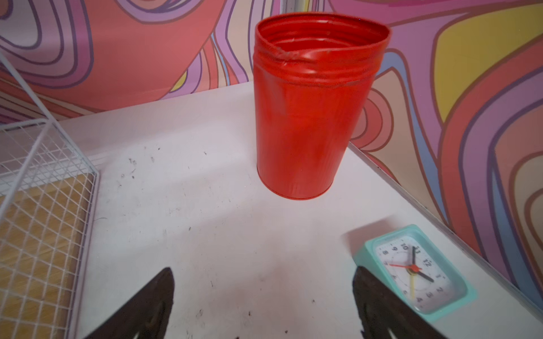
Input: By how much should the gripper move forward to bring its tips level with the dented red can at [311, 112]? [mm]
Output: Approximately 93 mm.
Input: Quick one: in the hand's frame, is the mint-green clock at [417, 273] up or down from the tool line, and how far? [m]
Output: It's 0.050 m down in the gripper's frame.
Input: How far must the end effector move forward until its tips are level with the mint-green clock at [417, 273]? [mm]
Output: Approx. 40 mm.
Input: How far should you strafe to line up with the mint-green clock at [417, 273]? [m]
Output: Roughly 0.124 m right.
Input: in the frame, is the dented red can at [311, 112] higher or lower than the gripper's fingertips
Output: In the frame, the dented red can at [311, 112] appears higher than the gripper's fingertips.
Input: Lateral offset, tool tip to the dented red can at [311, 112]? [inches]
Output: My estimate is 1.5 in right.
